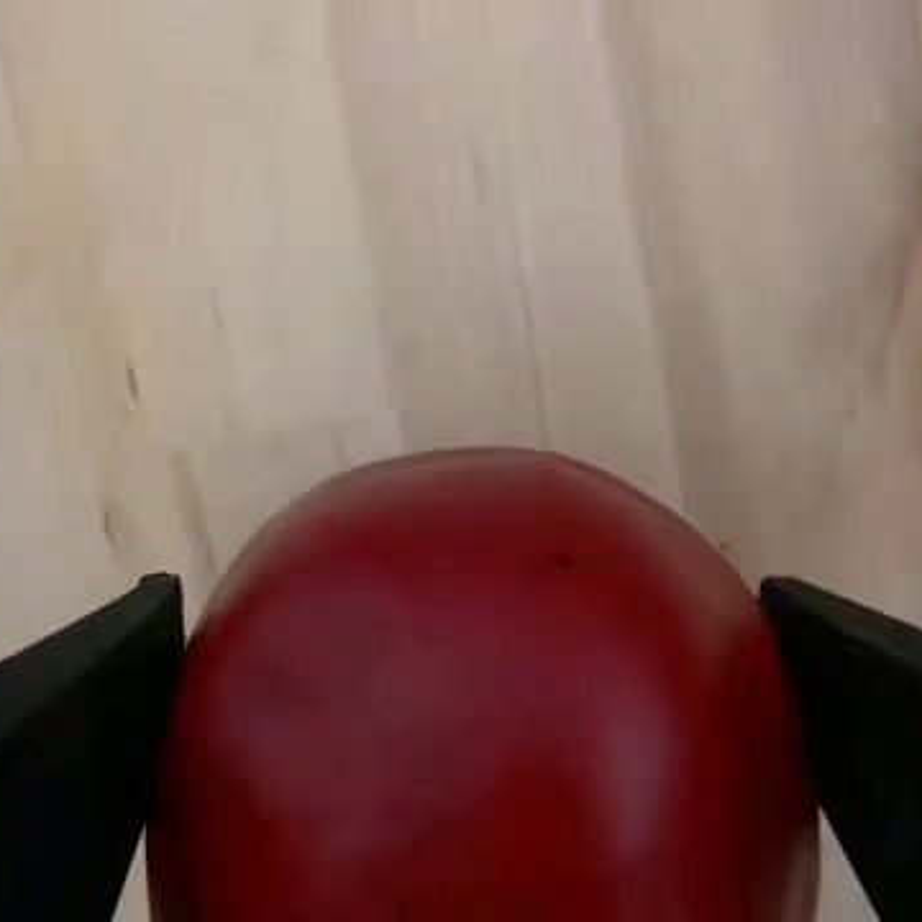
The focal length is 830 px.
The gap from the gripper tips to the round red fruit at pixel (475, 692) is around 36 mm.
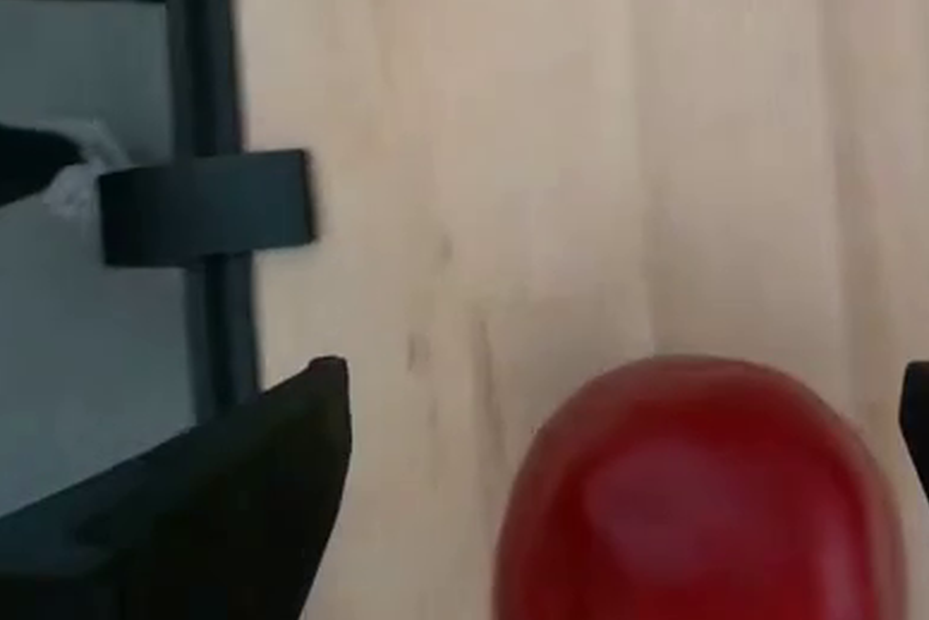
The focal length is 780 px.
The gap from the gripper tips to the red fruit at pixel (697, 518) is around 32 mm.
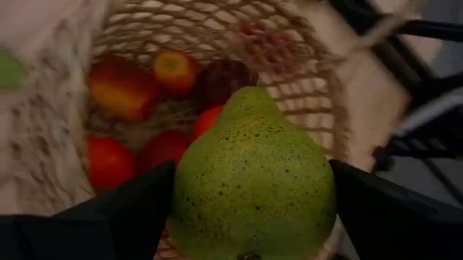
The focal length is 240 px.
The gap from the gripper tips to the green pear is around 30 mm.
